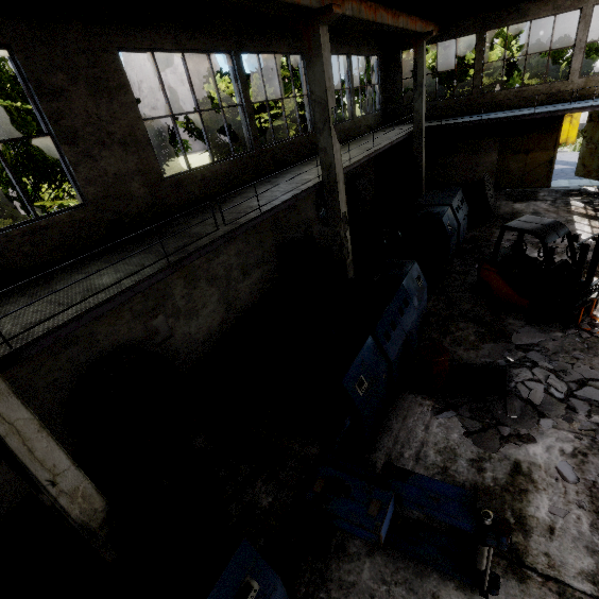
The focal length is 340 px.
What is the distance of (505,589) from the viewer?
14.5 ft

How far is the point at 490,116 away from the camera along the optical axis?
16.6 meters

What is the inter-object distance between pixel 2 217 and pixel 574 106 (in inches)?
984

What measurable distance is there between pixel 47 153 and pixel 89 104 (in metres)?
8.29

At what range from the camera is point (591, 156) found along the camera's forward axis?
59.2 ft

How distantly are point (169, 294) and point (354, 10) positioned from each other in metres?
9.20

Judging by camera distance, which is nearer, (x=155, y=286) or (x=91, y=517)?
(x=91, y=517)

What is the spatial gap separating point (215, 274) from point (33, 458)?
6785 millimetres

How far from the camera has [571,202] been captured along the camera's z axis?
15991 mm

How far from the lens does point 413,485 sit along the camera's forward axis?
4293 mm

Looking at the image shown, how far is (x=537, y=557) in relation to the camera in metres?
4.65

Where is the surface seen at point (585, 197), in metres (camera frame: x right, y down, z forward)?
(14.00, -4.98, 16.27)

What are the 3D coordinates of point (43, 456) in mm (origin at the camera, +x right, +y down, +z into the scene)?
(-3106, 1911, 4185)

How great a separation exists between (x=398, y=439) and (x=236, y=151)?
20.7m

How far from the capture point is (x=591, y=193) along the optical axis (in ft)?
54.2

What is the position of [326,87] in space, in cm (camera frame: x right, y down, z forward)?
(71, -533, 874)

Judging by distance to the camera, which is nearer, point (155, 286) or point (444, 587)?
point (444, 587)

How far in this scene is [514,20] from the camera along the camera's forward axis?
622 inches

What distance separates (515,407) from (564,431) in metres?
0.86

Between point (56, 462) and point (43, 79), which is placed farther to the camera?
point (43, 79)

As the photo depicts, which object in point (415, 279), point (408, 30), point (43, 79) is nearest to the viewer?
point (43, 79)

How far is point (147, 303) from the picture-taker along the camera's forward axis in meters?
8.52

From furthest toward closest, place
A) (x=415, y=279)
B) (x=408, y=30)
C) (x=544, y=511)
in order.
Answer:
(x=408, y=30) > (x=415, y=279) > (x=544, y=511)
